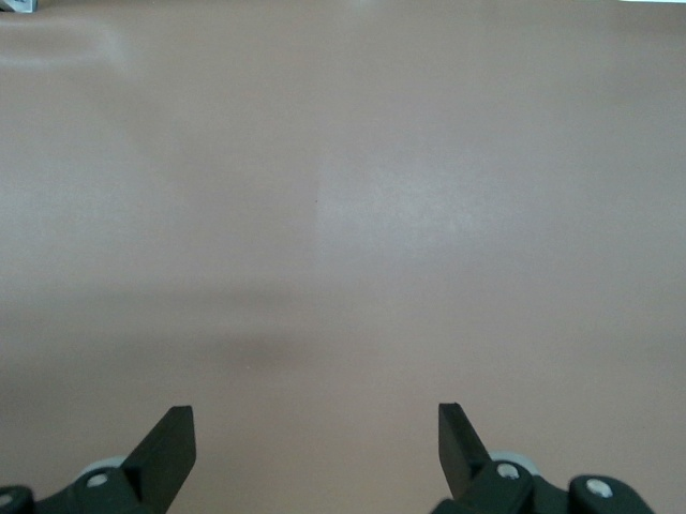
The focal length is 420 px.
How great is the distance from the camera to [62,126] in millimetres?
596

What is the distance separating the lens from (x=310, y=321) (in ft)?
2.016

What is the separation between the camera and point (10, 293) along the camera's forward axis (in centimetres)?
60.1

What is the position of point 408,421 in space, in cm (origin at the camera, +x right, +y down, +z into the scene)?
(9.5, 24.5, 62.3)

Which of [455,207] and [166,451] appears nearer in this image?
[166,451]

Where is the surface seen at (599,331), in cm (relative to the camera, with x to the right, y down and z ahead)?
(38.6, 11.1, 62.5)

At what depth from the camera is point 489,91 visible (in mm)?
608

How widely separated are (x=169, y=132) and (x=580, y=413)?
747 mm

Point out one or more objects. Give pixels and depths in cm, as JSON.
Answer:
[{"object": "table", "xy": [316, 434], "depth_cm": 61.9}]

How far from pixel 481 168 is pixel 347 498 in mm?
535

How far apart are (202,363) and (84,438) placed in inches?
8.21

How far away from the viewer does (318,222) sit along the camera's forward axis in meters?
0.610

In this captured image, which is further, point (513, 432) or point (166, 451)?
point (513, 432)

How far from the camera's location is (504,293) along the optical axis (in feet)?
2.035

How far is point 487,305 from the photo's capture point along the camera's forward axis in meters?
0.620

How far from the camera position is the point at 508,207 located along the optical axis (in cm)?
61.5

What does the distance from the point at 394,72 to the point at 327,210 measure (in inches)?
8.86
